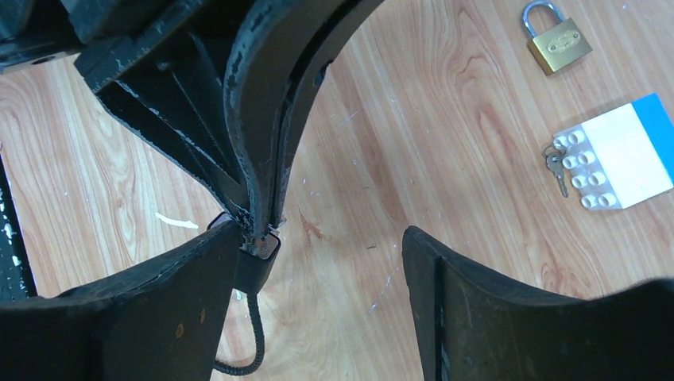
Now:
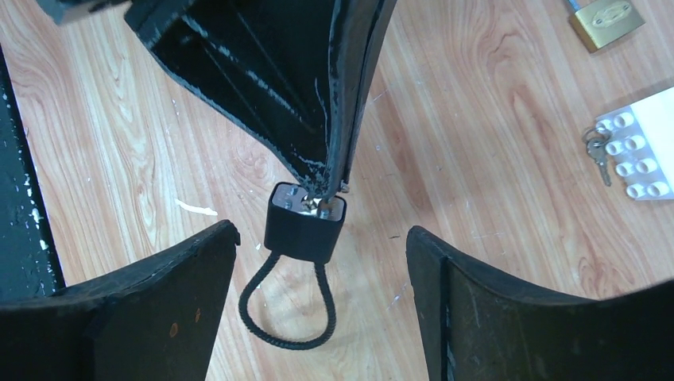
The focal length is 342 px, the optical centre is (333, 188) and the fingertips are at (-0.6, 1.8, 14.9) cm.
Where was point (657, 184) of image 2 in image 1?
[606, 195]
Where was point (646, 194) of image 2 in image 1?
[598, 204]
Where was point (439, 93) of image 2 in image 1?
[412, 110]
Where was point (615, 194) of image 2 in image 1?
[572, 205]
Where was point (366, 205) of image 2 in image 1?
[343, 216]
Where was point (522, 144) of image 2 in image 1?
[488, 158]
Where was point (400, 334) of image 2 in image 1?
[378, 341]
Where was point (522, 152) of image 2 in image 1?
[489, 165]
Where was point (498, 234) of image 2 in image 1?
[468, 243]
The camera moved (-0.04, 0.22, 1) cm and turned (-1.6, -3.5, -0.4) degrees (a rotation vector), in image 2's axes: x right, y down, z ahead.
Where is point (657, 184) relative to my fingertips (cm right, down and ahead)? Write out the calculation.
In image 1: (606, 195)
Lens distortion: small
With the camera's turn undone = (606, 195) rotated by (1.6, 3.5, 0.4) degrees = (642, 188)
Parallax in x = 642 − 657 = -15 px
Pixels from centre = 642 − 333 = 309 px
Depth = (focal length × move right − pixels from centre × move ahead) ÷ parallax = (342 × (-0.04) − 309 × 1) ÷ (-15) = (-13.68 − 309) ÷ (-15) = -322.68 ÷ (-15) = 21.5 cm
Right of the camera ≈ 20.6 cm
Down from the camera ≈ -0.3 cm
Offset = (right, down, depth) − fingertips = (20.6, -0.3, 21.5) − (-0.6, 1.8, 14.9) = (21.2, -2.1, 6.6) cm
Between the fingers? no
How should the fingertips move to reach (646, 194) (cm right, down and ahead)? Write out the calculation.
In image 1: (598, 204)
Lens distortion: small, but the shift is too small to rely on once the turn is undone
Depth by eye ≈ 22.3 cm
Right of the camera ≈ 20.7 cm
Down from the camera ≈ 0.4 cm
Offset = (right, down, depth) − fingertips = (20.7, 0.4, 22.3) − (-0.6, 1.8, 14.9) = (21.3, -1.4, 7.4) cm
Between the fingers? no
